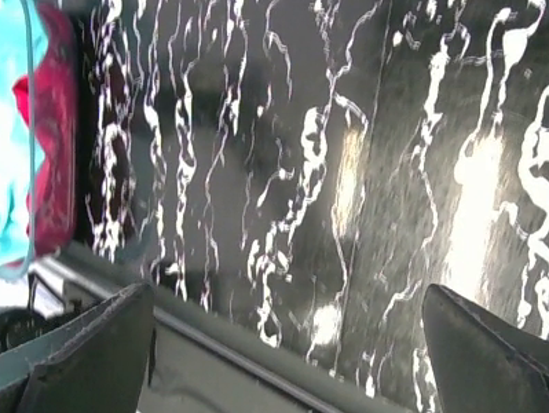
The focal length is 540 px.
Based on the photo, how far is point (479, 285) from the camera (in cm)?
33.6

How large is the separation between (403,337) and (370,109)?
0.538 feet

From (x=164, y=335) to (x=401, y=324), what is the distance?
296mm

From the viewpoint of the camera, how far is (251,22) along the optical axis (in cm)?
45.8

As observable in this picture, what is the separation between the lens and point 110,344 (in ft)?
0.373

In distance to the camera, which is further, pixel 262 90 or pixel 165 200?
pixel 165 200

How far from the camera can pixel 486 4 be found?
1.056 feet

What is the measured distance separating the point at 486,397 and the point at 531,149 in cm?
24.8

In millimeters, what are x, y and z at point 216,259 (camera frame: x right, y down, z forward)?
(-54, 50, 513)

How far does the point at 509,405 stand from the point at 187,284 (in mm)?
478

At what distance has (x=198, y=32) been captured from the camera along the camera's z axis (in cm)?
50.4

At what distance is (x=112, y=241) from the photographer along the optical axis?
0.641 metres

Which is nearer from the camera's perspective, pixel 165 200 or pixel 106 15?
pixel 165 200

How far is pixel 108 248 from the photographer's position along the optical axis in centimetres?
65.0

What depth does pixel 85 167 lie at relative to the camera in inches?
26.40

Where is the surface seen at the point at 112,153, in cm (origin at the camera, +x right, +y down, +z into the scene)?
(-18.5, -6.0, 62.5)

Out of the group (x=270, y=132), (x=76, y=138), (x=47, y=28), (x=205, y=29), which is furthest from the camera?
(x=76, y=138)

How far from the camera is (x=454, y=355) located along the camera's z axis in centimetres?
11.8

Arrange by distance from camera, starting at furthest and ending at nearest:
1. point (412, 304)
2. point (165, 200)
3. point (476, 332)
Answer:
point (165, 200) → point (412, 304) → point (476, 332)

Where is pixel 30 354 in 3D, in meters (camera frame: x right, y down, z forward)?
(-0.043, 0.026, 0.095)

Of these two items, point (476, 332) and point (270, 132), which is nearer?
point (476, 332)

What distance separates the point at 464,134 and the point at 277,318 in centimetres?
22.3
